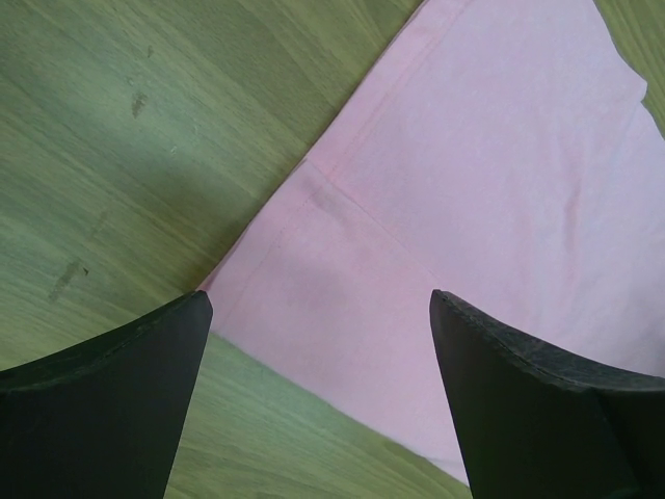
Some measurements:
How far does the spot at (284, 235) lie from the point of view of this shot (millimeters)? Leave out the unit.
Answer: 235
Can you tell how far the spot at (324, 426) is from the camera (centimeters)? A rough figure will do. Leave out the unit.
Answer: 27
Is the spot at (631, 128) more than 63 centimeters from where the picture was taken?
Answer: No.
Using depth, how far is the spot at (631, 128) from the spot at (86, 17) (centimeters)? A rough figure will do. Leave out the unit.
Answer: 38
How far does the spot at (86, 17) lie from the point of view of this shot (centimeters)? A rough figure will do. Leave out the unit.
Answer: 18
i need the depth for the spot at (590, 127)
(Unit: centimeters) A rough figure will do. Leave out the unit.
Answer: 31
